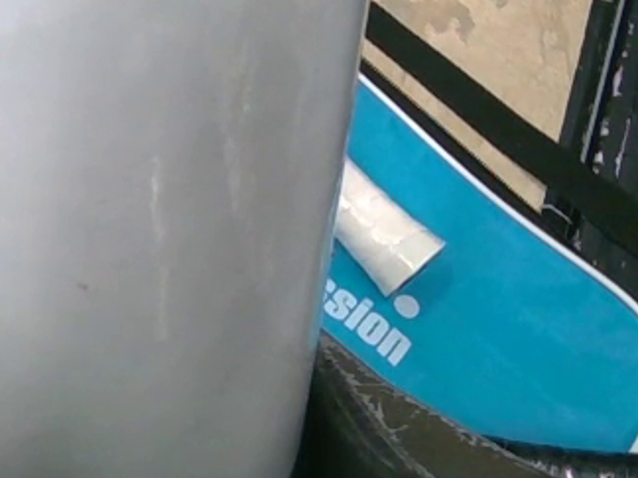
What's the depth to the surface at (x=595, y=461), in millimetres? Maybe 308 millimetres.
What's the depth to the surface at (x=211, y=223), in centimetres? It's 7.4 centimetres away.
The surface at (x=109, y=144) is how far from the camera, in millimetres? Around 66 millimetres.
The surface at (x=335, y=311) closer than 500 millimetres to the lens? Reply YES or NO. YES.
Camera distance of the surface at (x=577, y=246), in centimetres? Depth: 38.7 centimetres.
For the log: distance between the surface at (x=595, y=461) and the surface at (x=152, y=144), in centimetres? I'd say 27.3 centimetres.
